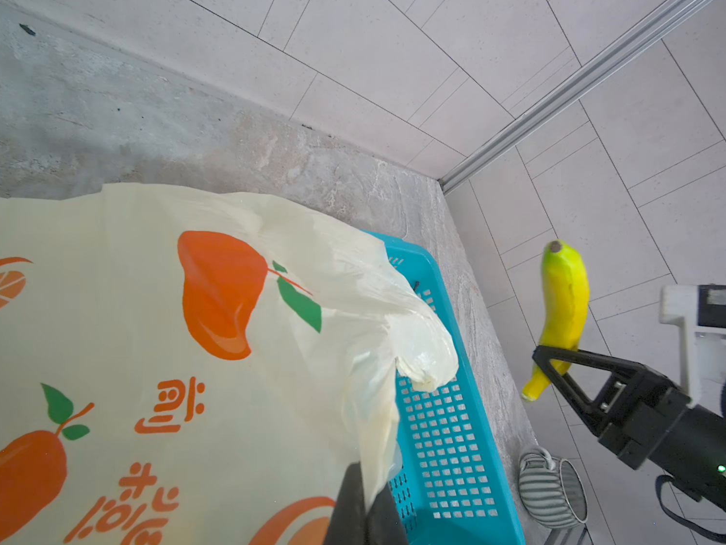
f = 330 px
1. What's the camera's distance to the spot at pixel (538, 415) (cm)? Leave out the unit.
71.2
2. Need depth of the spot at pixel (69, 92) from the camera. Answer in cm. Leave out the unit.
30.7
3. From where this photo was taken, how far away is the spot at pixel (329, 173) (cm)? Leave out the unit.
51.6
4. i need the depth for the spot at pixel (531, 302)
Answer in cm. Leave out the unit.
74.2
